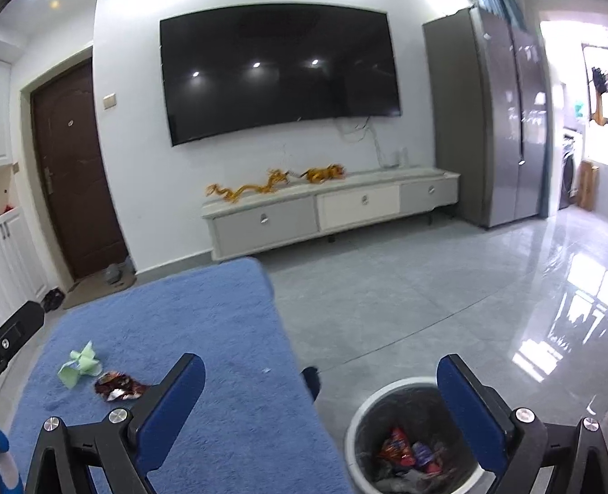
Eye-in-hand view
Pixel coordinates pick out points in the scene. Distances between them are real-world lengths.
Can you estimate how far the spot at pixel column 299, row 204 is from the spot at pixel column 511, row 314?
4.1 feet
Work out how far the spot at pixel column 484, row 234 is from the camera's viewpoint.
5.6 feet
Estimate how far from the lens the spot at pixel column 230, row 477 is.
0.6 feet
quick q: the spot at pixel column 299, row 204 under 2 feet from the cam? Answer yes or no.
no
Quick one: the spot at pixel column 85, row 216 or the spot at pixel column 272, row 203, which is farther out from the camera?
the spot at pixel column 85, row 216
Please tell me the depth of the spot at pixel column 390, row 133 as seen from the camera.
6.3 feet
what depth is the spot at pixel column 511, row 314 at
3.1 feet
